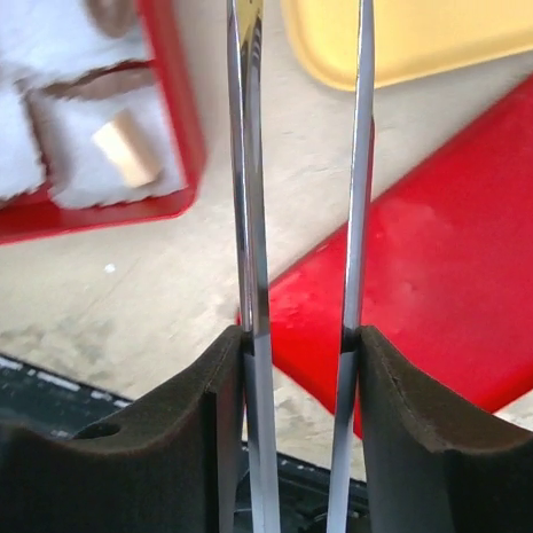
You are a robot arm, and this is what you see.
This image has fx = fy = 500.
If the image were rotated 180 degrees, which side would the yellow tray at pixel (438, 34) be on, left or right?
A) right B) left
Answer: B
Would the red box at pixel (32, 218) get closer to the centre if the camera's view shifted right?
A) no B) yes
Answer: A
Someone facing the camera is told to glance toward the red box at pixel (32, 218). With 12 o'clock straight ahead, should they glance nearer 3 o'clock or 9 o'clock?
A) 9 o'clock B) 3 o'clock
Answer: B
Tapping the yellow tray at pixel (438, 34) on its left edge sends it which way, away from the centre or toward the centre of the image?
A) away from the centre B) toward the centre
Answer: A
